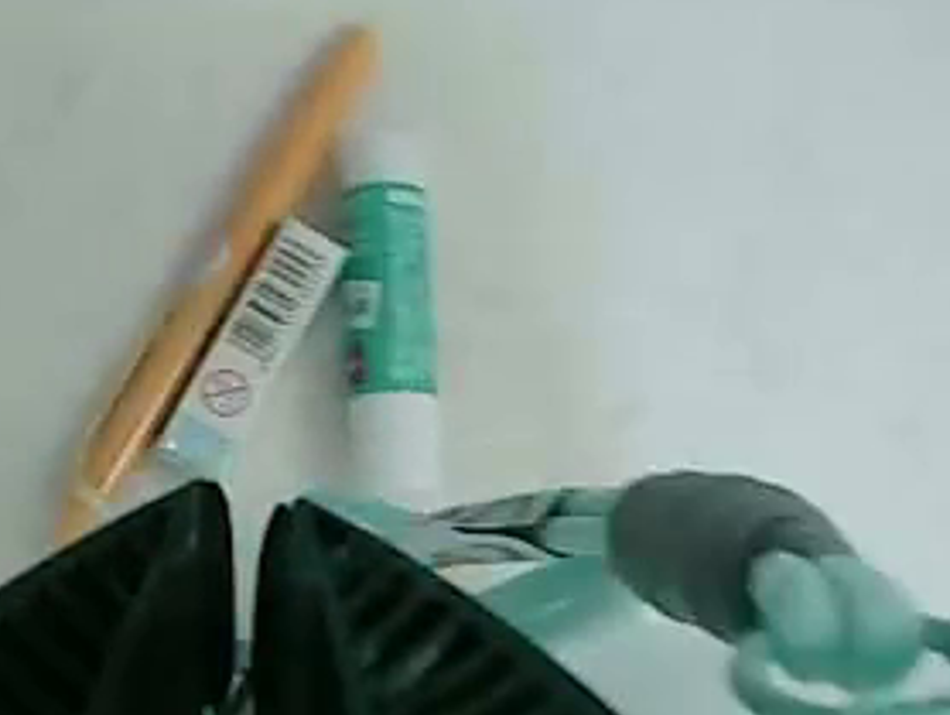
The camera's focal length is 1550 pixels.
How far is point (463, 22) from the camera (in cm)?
38.0
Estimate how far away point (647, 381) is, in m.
0.36
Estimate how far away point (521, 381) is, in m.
0.36
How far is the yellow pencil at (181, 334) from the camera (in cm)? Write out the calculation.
Real size ≈ 13.7 cm
Edges: (59, 532), (369, 31)
Size in the image = √((369 − 59)² + (532 − 31)²) = 589 px
Depth = focal length × real size ÷ size in the image = 1550 × 13.7 ÷ 589 = 36.1 cm
